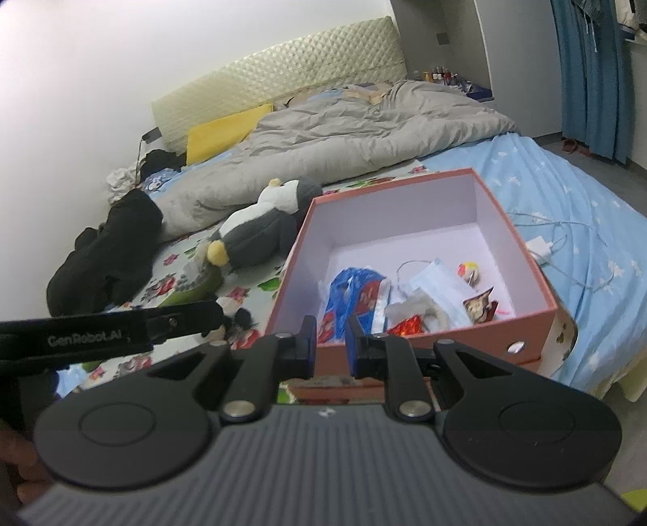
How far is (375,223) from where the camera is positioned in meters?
0.58

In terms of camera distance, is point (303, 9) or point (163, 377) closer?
point (163, 377)

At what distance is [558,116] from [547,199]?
1984 mm

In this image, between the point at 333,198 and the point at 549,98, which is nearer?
the point at 333,198

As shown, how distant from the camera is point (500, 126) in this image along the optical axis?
2.742 ft

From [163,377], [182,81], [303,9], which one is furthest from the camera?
[182,81]

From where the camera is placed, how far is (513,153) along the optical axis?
71.6 cm

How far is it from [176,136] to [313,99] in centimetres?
129.5

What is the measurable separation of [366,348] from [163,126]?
93.94 inches

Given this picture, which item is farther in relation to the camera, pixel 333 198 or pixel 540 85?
pixel 540 85

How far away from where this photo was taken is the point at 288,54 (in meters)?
1.72

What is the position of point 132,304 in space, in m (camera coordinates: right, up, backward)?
(-0.547, -0.149, -0.692)

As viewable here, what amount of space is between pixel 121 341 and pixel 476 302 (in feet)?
1.29

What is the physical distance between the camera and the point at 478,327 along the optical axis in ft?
0.79

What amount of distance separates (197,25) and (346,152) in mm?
1824

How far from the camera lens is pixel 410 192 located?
1.740 feet

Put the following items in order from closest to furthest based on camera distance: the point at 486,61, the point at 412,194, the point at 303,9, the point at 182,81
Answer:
1. the point at 412,194
2. the point at 486,61
3. the point at 303,9
4. the point at 182,81

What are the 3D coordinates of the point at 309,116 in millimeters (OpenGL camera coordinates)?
(-81, 551, -1150)

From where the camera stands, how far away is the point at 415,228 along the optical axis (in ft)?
1.88

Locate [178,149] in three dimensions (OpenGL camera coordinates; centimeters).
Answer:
(-112.6, 75.3, -195.0)

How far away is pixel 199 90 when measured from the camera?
5.800ft

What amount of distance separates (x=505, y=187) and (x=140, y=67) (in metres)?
2.44

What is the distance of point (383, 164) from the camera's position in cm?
82.1
